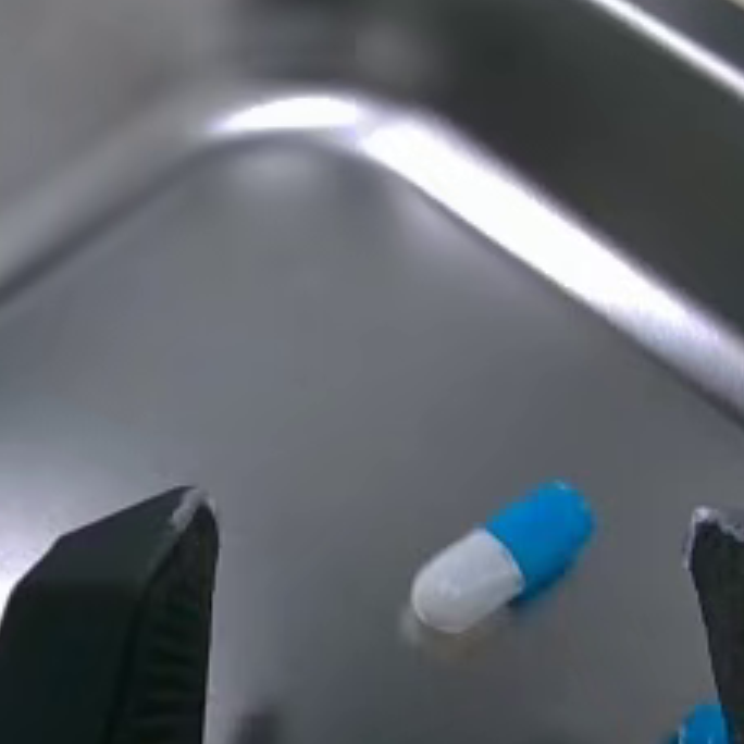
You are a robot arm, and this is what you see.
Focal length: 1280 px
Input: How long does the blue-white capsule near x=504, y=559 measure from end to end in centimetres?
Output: around 2.0 cm
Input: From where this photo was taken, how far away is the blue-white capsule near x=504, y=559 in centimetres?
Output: around 12.4 cm
